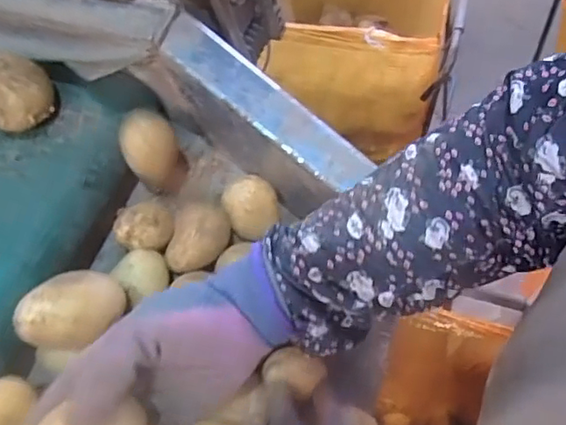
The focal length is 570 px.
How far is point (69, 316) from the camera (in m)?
0.383
